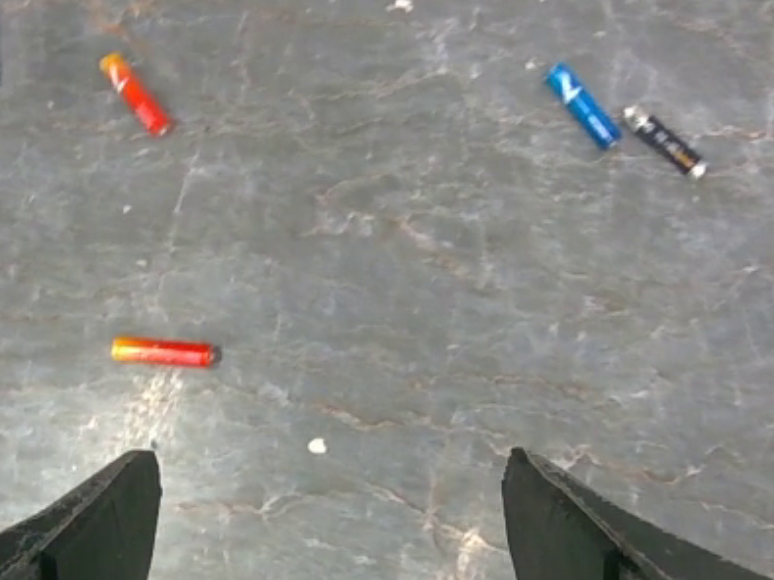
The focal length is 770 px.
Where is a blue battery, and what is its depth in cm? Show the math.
Location: (567, 87)
Endpoints: (552, 69), (614, 143)
Size in the image = sqrt((614 - 552)**2 + (143 - 69)**2) = 97 px
Real size ~ 4.2 cm
Distance = focal length * real size / size in the image = 770 * 4.2 / 97 = 33.3 cm
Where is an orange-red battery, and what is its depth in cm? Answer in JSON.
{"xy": [140, 100], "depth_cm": 33.7}
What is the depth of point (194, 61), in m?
0.348
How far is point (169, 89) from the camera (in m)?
0.347
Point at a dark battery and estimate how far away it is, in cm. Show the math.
Location: (645, 126)
Endpoints: (624, 110), (704, 173)
Size in the image = sqrt((704 - 624)**2 + (173 - 110)**2) = 102 px
Real size ~ 4.3 cm
Distance = focal length * real size / size in the image = 770 * 4.3 / 102 = 32.5 cm
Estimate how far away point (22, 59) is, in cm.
35.2
